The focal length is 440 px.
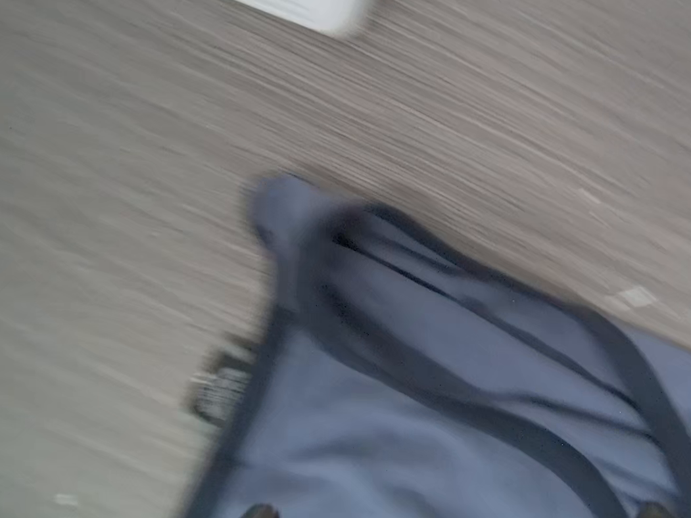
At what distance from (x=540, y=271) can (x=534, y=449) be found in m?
0.085

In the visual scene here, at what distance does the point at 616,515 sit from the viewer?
0.188 meters

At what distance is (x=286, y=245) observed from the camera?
0.239 metres

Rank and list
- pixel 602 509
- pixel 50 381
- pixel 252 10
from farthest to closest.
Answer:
pixel 252 10
pixel 50 381
pixel 602 509

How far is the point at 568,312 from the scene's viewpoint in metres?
0.211

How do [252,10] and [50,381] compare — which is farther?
[252,10]

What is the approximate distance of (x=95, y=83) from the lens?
27.1 centimetres

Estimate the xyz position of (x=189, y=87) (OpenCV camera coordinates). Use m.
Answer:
(-0.078, -0.084, 0.263)

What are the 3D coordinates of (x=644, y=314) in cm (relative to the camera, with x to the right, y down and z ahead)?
(15.8, 2.7, 20.5)

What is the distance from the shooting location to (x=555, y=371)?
0.675 feet

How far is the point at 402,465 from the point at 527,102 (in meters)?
0.193

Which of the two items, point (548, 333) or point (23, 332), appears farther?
point (23, 332)

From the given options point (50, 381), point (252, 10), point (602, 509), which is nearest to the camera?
point (602, 509)

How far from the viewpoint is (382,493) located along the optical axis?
207mm

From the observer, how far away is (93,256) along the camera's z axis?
9.89 inches

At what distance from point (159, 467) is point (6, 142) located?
17.3cm

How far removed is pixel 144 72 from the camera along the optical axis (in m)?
0.268

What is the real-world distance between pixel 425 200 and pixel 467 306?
2.24 inches

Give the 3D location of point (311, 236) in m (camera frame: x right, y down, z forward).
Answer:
(-0.015, -0.010, 0.235)

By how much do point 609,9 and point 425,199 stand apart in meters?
0.156

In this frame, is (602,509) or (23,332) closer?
(602,509)

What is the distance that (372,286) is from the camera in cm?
22.8

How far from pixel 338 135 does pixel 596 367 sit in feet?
0.584
